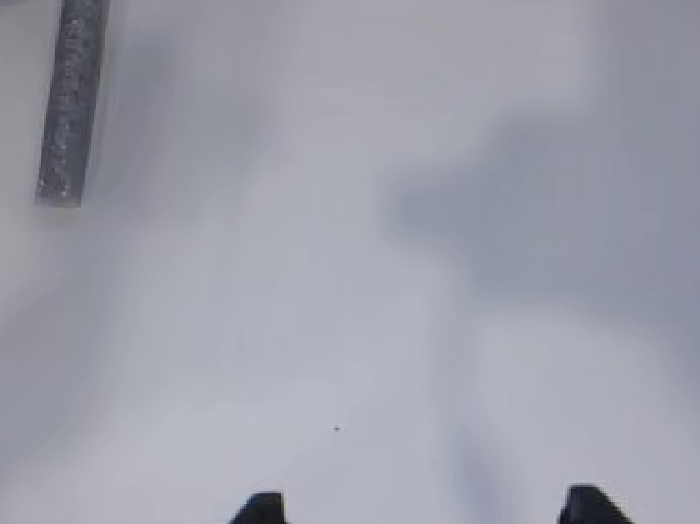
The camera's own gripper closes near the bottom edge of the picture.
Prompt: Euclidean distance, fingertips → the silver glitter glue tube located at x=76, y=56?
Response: 296 mm

